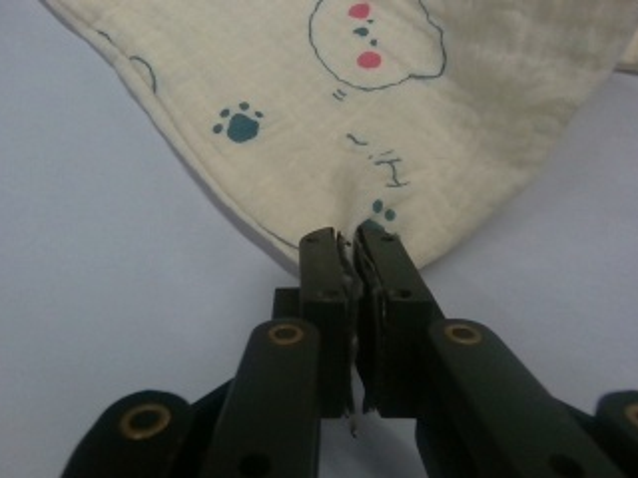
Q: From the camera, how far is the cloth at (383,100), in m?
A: 0.142 meters
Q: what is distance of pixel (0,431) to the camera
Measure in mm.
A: 105 millimeters
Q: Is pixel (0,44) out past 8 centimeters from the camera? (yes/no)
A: yes
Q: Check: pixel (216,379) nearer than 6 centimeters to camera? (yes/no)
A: no
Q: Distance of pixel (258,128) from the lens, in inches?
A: 5.4 inches
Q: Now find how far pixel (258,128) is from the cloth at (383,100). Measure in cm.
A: 4.2 centimeters
